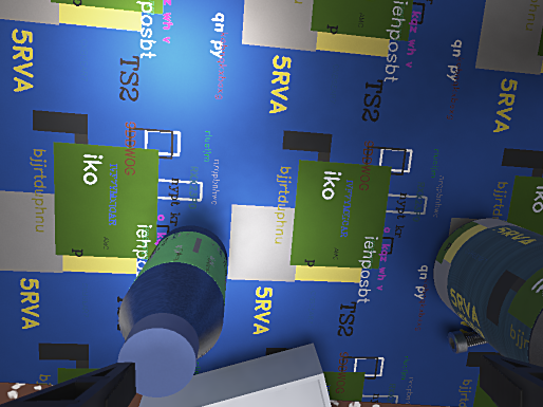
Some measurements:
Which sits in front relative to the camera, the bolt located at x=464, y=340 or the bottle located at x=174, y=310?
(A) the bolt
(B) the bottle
B
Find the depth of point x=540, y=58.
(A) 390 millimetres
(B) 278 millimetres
B
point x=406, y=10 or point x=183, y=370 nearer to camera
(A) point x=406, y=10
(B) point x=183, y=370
B
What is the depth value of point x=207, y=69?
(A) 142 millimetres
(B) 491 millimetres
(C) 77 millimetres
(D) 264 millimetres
D
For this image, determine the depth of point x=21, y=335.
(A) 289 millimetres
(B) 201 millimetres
A
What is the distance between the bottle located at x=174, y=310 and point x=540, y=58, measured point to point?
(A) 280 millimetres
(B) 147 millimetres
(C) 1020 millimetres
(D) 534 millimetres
A
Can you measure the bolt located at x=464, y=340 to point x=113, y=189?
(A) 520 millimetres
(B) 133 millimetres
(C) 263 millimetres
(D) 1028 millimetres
C
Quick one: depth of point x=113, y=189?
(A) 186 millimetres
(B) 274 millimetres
B
